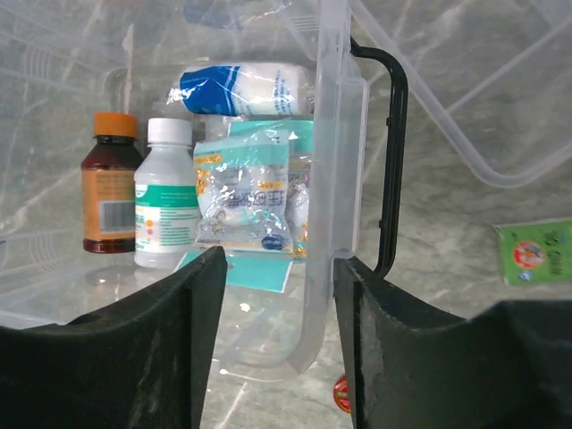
The real-world width of the white bottle at 167,214 is close to 3.9 centimeters.
A grasp on the orange cap requires a jaw opening of about 1.6 centimeters.
Between the green packet and the white bottle at 167,214, the one more in the foreground is the green packet.
The true length of the white bottle at 167,214, not its pixel size, is 9.9 centimeters.
